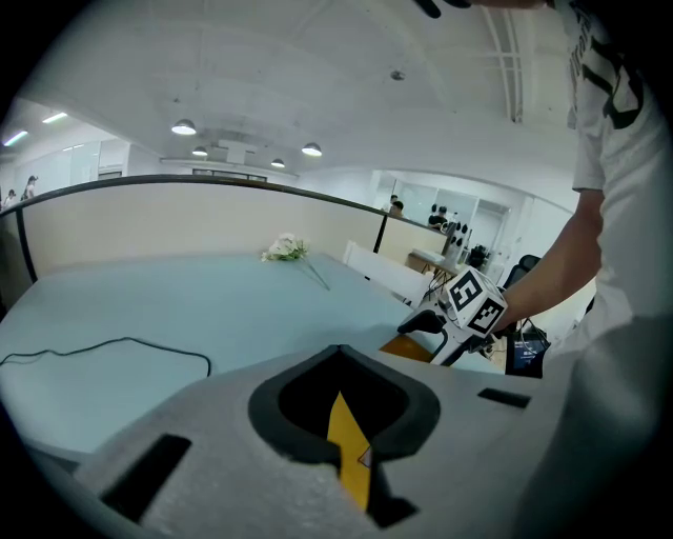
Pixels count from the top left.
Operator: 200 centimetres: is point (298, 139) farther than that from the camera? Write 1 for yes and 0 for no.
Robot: 1
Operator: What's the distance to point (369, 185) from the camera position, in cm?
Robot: 409.4 centimetres
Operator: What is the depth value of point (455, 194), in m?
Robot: 3.719 metres
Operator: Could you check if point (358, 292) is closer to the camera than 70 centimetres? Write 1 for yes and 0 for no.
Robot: 1
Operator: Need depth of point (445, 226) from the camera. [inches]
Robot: 110.3 inches
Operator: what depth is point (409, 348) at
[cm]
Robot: 29.0 centimetres
